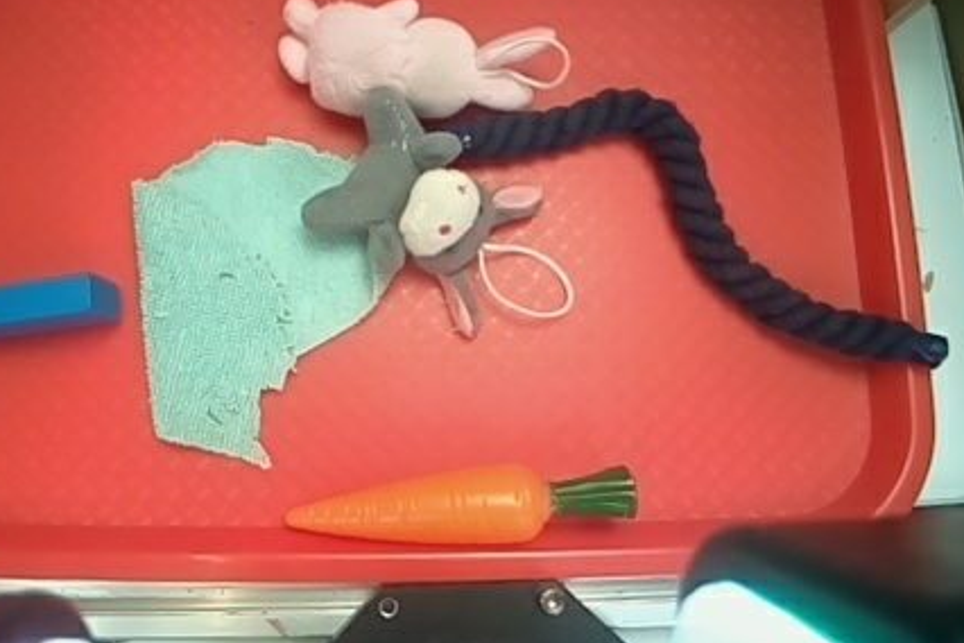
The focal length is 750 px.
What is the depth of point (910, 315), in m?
0.280
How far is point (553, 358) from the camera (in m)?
0.289
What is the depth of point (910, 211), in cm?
28.4
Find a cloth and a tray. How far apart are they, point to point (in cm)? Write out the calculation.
Cloth: at (227, 293), depth ≈ 28.6 cm
Tray: at (781, 463), depth ≈ 28.5 cm
Difference across the image ≈ 22.4 cm
Depth difference = 28.6 - 28.5 = 0.1 cm
Straight-line distance = √(difference across the image² + depth difference²) = √(22.4² + 0.1²) = 22.4 cm
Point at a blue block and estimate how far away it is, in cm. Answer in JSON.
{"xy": [30, 306], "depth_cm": 26.2}
